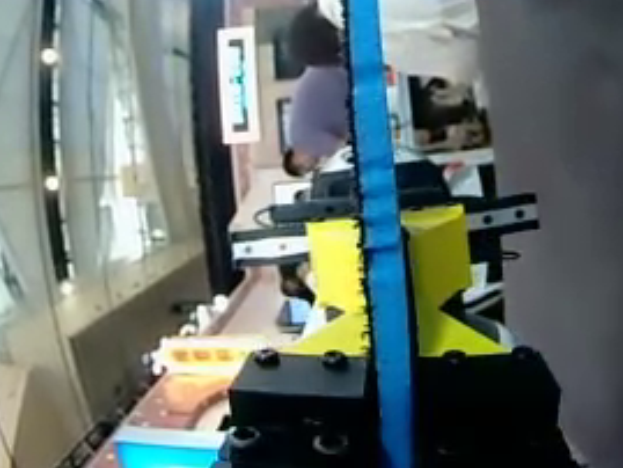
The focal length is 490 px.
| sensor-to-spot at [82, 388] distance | 18.3 ft |
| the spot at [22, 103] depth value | 17.3 ft |
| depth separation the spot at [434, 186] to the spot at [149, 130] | 21.6 ft |
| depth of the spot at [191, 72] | 22.4 ft |
